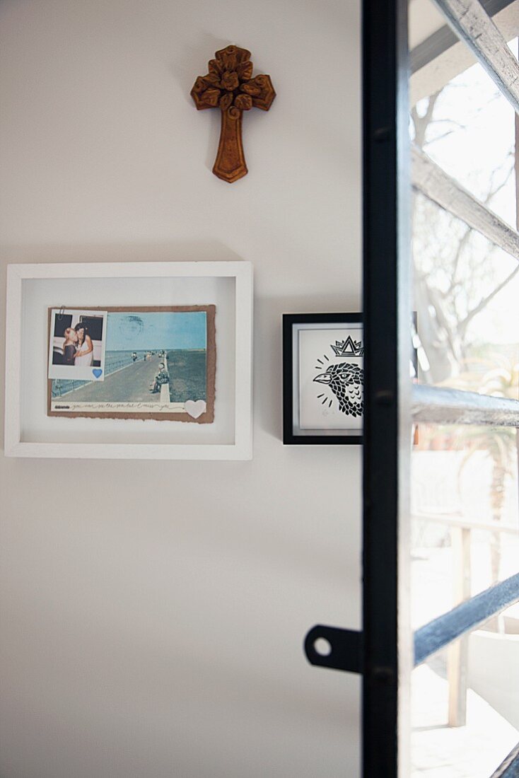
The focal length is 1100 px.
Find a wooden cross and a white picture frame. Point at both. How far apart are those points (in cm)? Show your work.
Wooden cross: at (232, 103), depth ≈ 167.7 cm
White picture frame: at (132, 292), depth ≈ 170.4 cm
Offset across the image ≈ 32.4 cm
Depth offset = 170.4 − 167.7 = 2.7 cm
Distance = √(offset across the image² + depth offset²) = √(32.4² + 2.7²) = 32.5 cm
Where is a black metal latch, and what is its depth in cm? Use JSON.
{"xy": [334, 648], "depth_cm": 102.9}
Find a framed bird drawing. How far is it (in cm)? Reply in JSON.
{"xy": [322, 379], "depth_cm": 165.3}
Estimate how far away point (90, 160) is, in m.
1.745
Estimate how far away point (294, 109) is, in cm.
169.4
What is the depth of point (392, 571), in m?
1.007
